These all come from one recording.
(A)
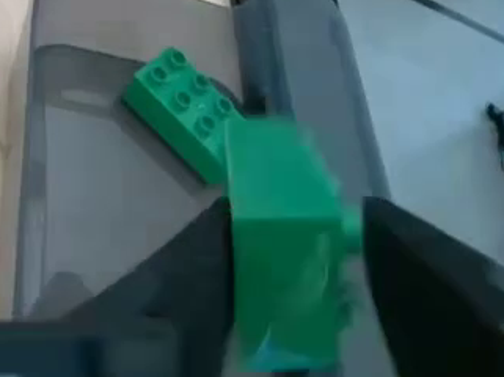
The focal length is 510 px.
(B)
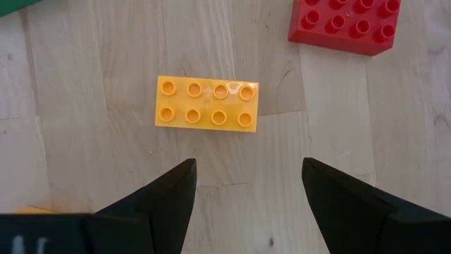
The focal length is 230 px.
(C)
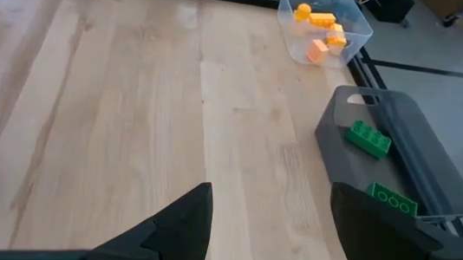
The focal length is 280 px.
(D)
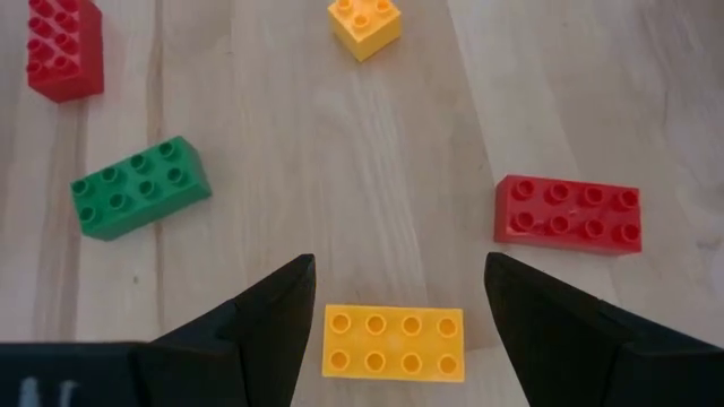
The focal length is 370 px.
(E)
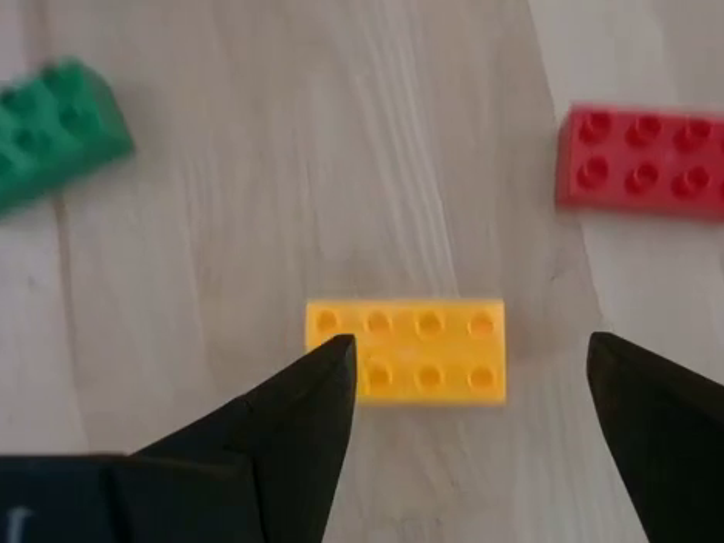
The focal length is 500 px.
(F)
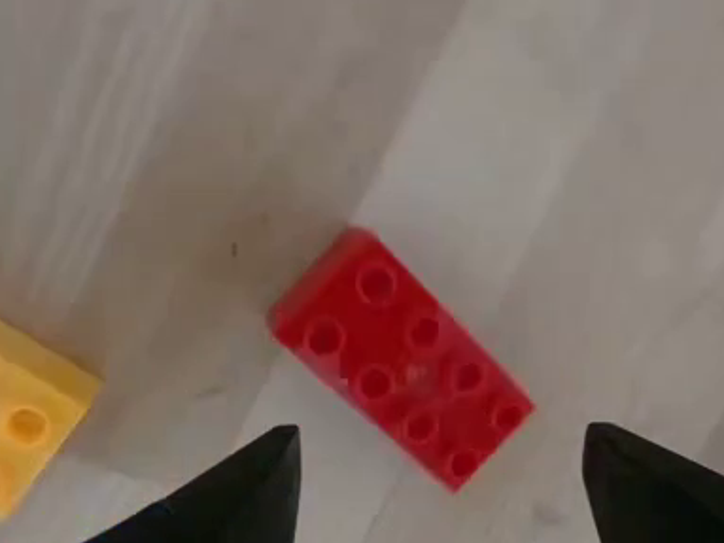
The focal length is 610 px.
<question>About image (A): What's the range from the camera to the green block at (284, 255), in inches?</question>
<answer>3.5 inches.</answer>
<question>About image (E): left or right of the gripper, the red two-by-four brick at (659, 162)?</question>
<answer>Right.</answer>
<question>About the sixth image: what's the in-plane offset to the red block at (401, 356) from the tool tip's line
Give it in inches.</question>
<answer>0.2 inches left; 0.1 inches up.</answer>
